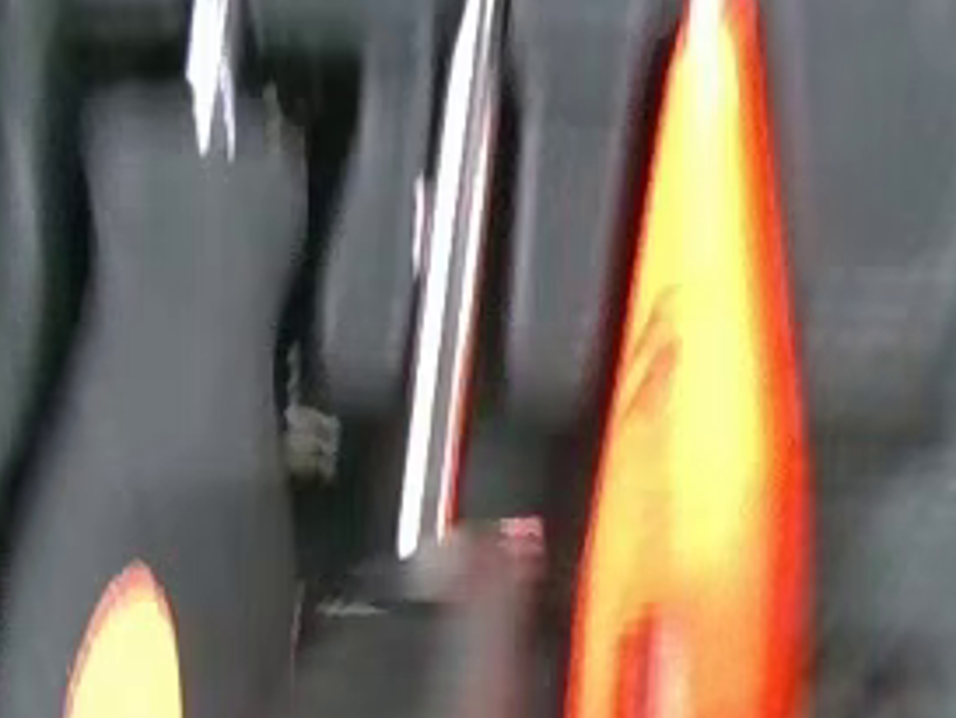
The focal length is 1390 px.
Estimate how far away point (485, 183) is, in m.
0.123
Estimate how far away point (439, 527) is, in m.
0.116
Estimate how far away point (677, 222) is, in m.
0.117
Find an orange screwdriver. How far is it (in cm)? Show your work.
Location: (677, 667)
Edge pixels: (591, 536), (808, 546)
Apparent span = √((808 − 591)² + (546 − 536)²) = 217 px
Physical span ≈ 1.9 cm
Distance = focal length × physical span ÷ apparent span = 1390 × 1.9 ÷ 217 = 12.2 cm
